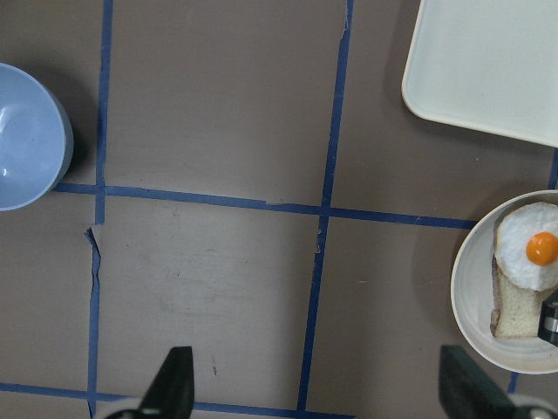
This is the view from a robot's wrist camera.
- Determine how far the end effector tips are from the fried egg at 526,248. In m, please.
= 0.35
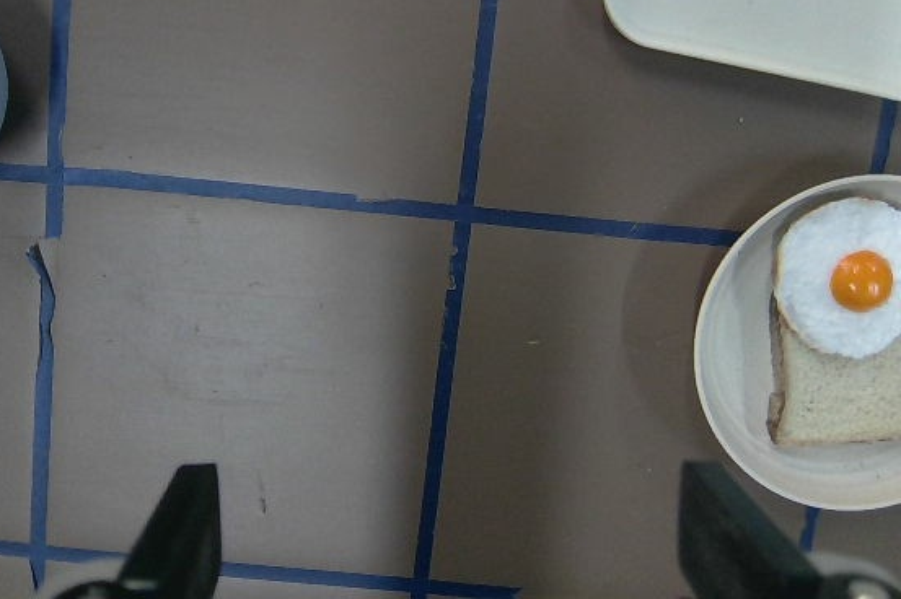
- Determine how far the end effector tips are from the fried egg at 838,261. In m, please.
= 0.36
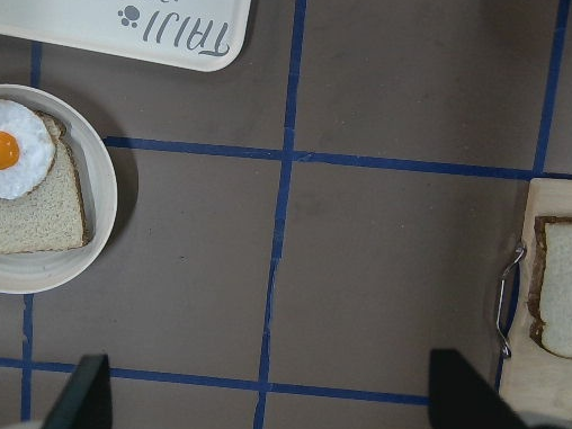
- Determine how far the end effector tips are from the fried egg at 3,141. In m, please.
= 0.39
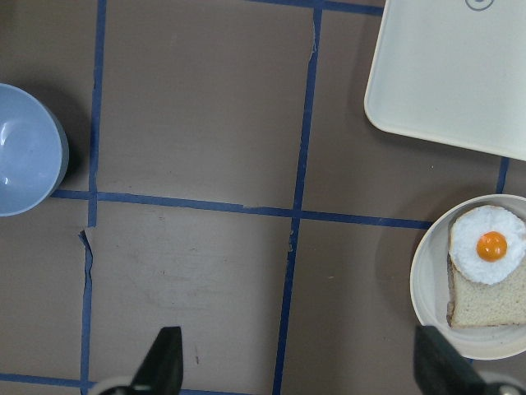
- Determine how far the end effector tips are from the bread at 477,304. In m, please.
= 0.39
